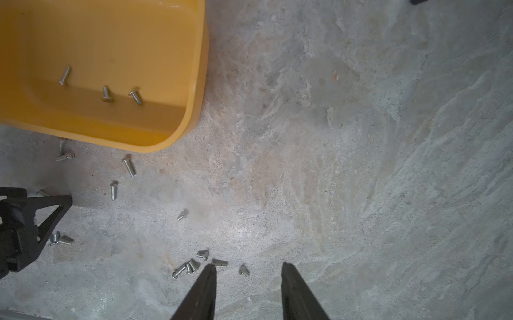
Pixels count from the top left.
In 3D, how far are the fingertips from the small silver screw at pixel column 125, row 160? 221mm
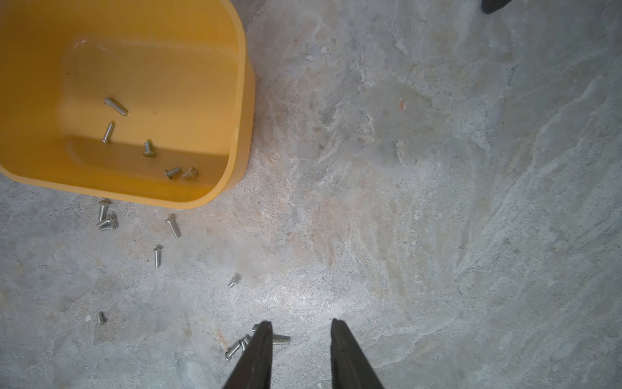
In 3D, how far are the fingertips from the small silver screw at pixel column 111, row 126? 300mm
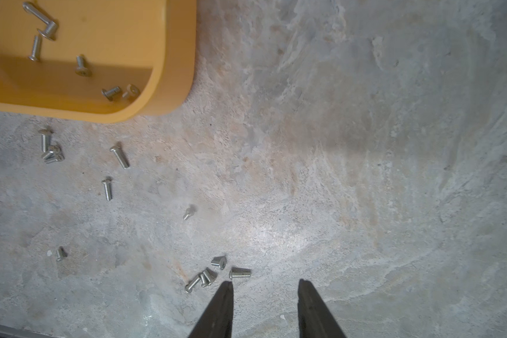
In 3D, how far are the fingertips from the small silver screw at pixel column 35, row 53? 304mm
